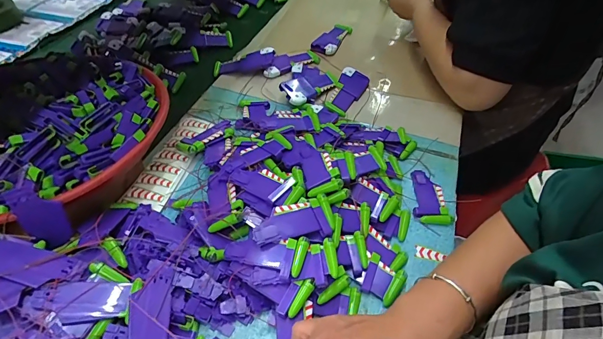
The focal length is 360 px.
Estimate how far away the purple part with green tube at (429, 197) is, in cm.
49.9
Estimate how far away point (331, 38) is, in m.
0.771
